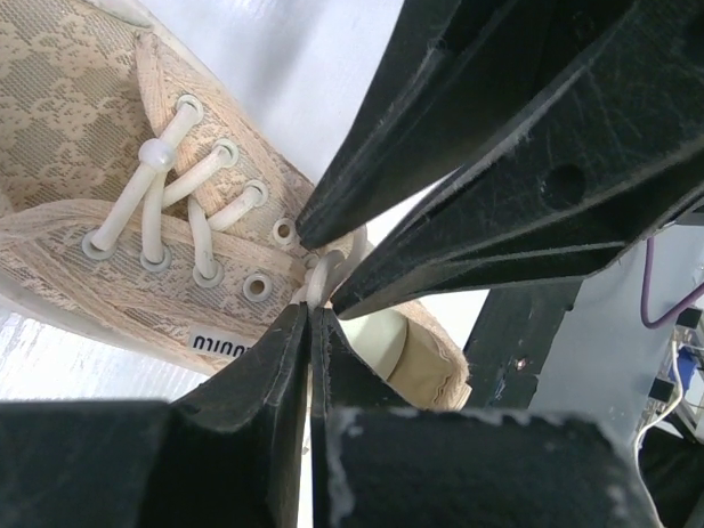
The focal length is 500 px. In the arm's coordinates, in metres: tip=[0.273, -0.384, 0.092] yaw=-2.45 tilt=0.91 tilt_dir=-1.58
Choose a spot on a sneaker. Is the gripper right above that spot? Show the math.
Sneaker: pixel (49, 133)
Spot straight below the gripper: (287, 303)
Gap right in the picture ≈ -0.057 m
Gap up in the picture ≈ 0.054 m
Picture right, in the arm's axes = (cos(yaw), sin(yaw)) = (cos(-2.45), sin(-2.45)) = (-0.770, -0.638)
Picture up, in the arm's axes = (-sin(yaw), cos(yaw)) = (0.638, -0.770)
Move = gap right × picture right + gap up × picture up = -0.057 × (-0.770, -0.638) + 0.054 × (0.638, -0.770) = (0.078, -0.005) m
New position = tip + move = (0.273, -0.384) + (0.078, -0.005) = (0.351, -0.389) m
Length of the move = √(0.078² + (-0.005)²) = 0.078 m
Lined up (within 0.02 m)? 0.078 ≥ 0.02, so no
